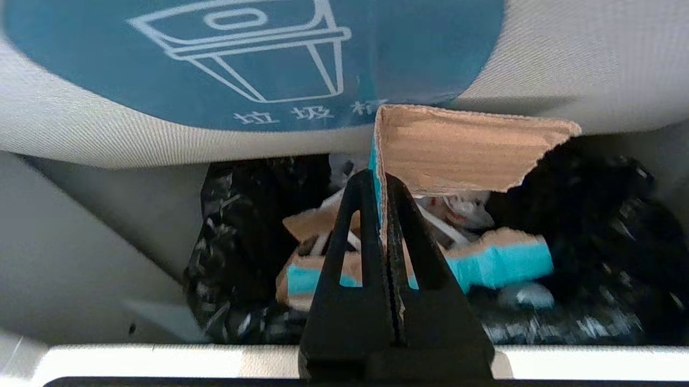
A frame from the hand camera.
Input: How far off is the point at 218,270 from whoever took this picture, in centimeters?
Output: Close to 22.6cm.
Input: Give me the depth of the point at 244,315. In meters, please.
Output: Depth: 0.213m.
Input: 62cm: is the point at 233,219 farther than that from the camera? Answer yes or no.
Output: no
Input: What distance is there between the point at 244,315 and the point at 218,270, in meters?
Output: Roughly 0.035m.
